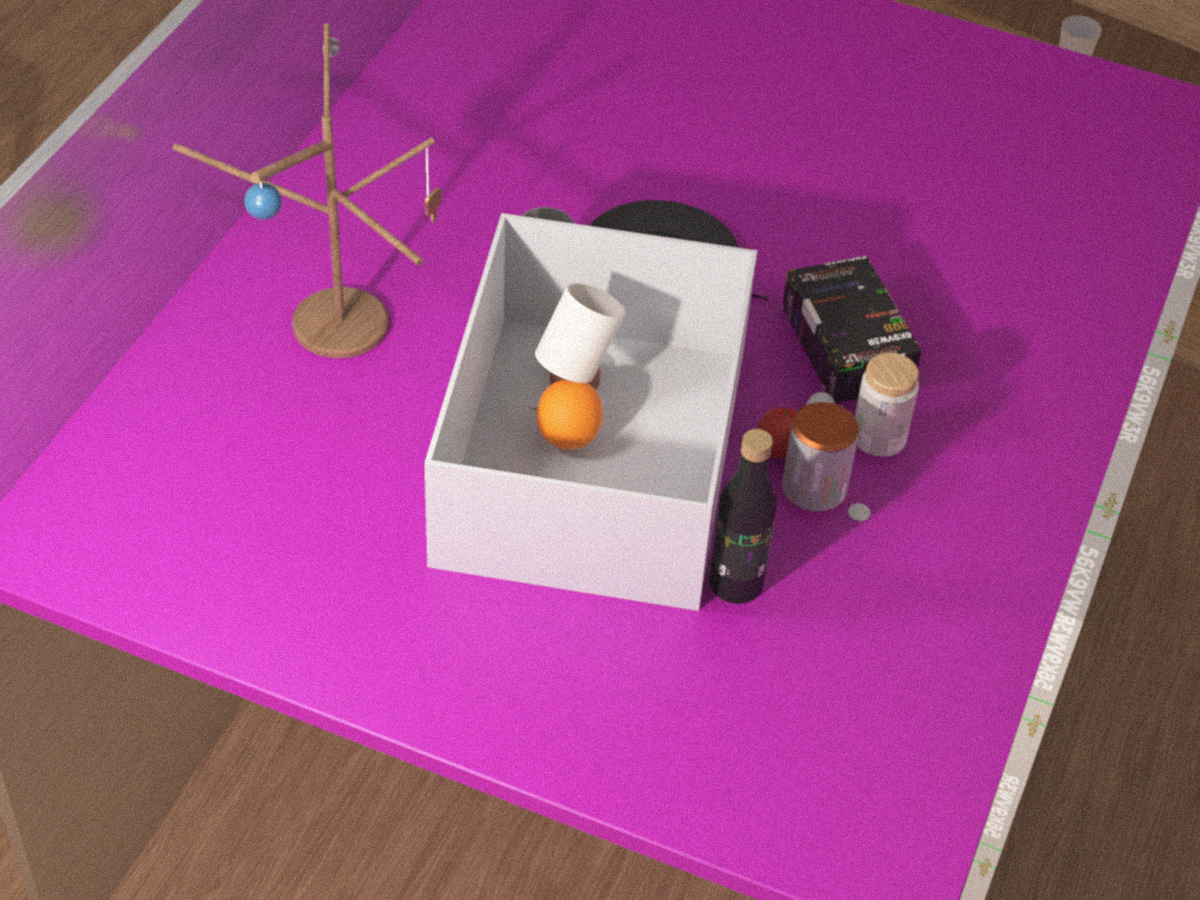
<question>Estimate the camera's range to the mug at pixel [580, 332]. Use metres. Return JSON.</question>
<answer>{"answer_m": 2.31}</answer>
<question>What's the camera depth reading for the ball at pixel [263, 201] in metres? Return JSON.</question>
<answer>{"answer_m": 2.20}</answer>
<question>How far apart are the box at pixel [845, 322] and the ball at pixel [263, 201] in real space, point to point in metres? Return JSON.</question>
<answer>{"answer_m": 0.71}</answer>
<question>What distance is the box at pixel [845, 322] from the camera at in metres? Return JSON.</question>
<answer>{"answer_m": 2.45}</answer>
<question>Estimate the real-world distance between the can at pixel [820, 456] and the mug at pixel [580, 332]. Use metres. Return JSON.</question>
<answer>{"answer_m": 0.30}</answer>
